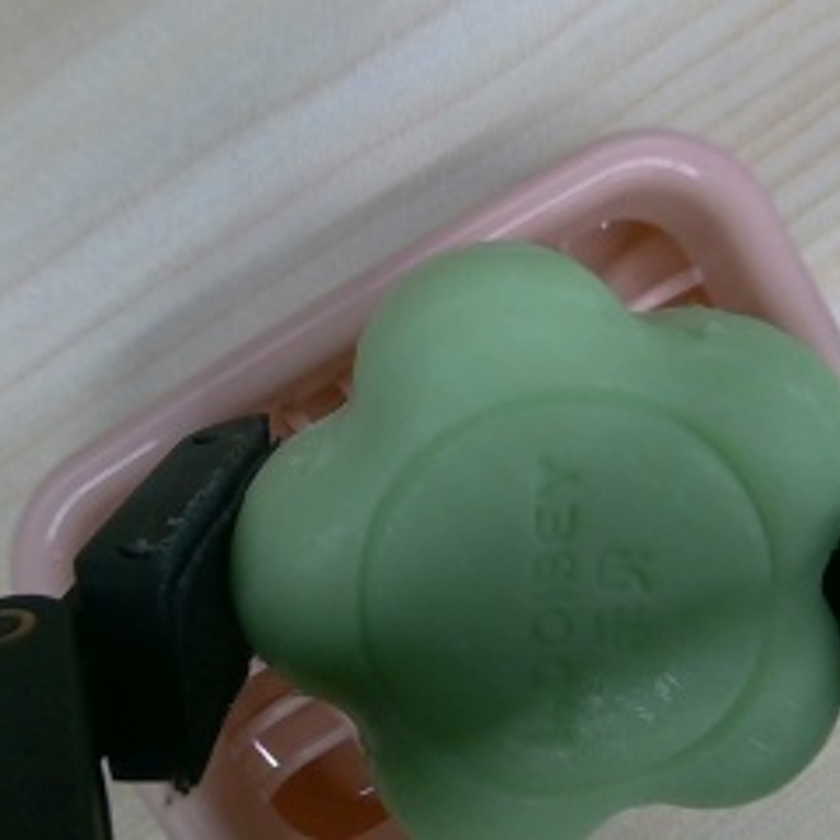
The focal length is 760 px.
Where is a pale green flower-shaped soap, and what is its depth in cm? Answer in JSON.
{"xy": [537, 537], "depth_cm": 6.9}
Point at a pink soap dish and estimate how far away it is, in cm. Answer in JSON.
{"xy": [649, 204], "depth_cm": 11.4}
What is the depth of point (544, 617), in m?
0.071
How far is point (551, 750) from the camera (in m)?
0.073
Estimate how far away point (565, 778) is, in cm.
7.3
